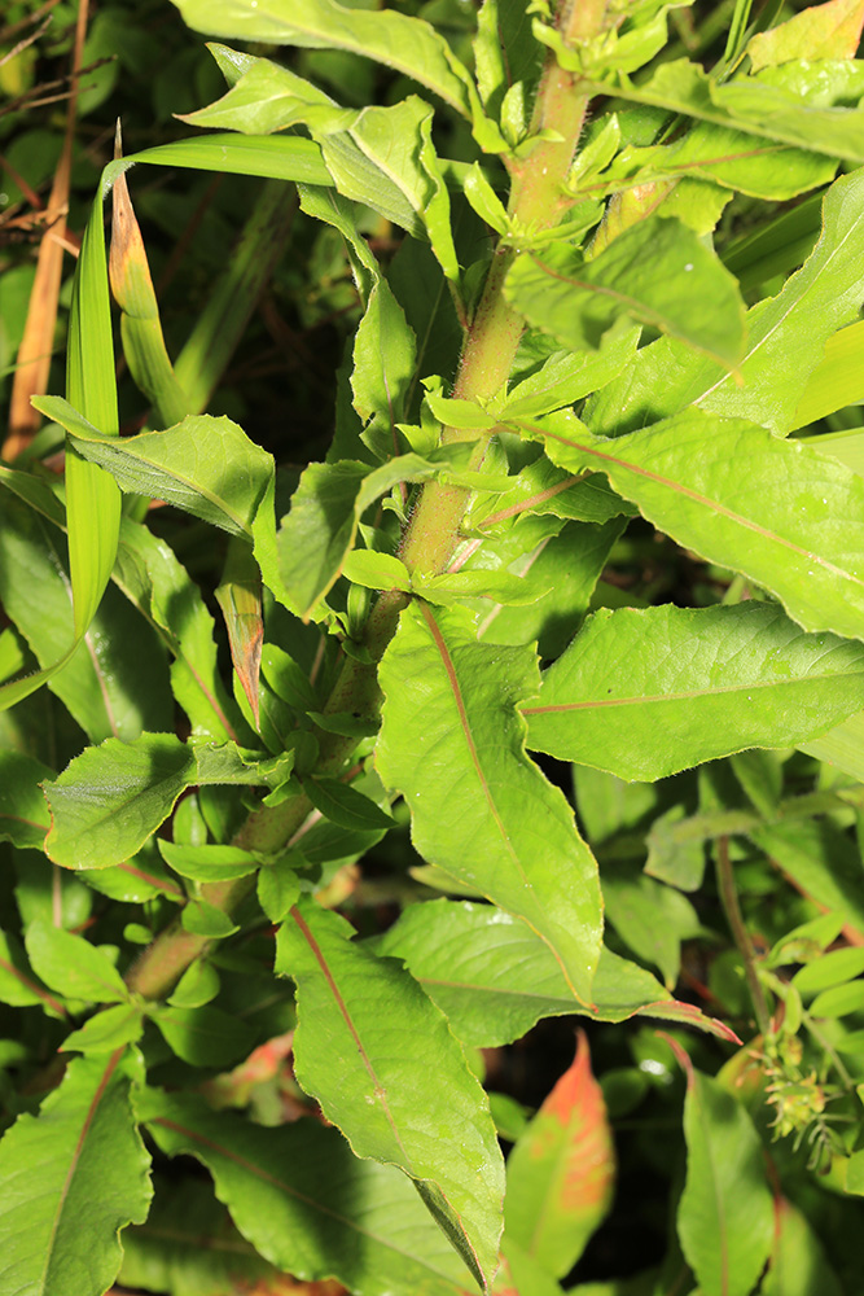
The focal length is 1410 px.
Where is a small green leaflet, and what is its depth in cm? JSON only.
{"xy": [634, 292], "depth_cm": 26.2}
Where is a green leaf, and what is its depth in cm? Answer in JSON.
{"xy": [101, 415], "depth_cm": 35.4}
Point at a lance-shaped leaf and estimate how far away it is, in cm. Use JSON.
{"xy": [485, 783], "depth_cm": 30.7}
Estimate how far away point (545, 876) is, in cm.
29.3
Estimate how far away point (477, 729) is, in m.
0.315
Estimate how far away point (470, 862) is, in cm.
29.7
